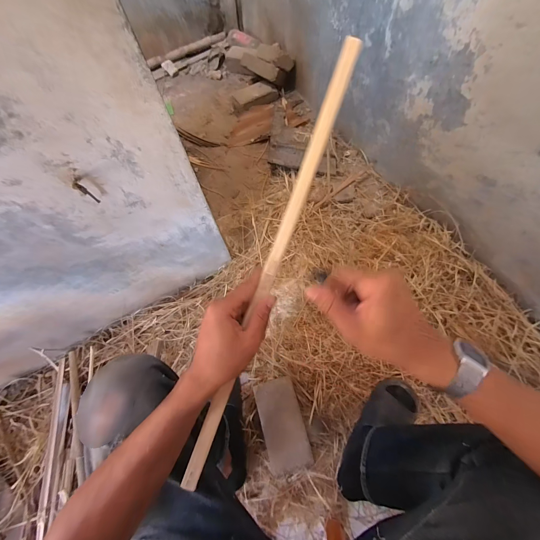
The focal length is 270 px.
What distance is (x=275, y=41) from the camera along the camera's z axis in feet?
4.40

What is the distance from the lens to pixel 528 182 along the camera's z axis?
2.132 ft

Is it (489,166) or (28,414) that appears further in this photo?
(28,414)

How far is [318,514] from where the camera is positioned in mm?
679

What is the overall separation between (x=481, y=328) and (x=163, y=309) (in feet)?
3.19

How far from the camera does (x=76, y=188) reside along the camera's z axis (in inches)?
17.84

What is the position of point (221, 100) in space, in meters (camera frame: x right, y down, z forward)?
(-0.242, -0.843, 1.358)

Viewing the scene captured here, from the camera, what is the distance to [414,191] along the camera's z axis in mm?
971

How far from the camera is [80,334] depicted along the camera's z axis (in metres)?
0.86

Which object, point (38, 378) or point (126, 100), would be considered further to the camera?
point (38, 378)

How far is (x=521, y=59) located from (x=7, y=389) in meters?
1.64

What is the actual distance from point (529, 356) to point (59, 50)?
1.18 meters

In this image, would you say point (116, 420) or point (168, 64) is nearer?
point (116, 420)

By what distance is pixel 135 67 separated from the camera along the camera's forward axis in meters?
0.38

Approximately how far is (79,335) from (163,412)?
747 millimetres

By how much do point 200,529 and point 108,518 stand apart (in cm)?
15.1

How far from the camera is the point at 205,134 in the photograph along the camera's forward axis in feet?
4.24

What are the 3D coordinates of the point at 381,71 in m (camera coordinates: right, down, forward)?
(0.359, -0.639, 0.877)

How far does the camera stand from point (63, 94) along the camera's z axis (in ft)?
1.19

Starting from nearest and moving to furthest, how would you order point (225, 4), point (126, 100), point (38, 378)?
point (126, 100), point (38, 378), point (225, 4)

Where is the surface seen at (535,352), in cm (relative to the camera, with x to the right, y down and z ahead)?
(74.0, 23.0, 76.3)

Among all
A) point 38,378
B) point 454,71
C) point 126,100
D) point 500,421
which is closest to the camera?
point 500,421

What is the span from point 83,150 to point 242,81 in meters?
1.26
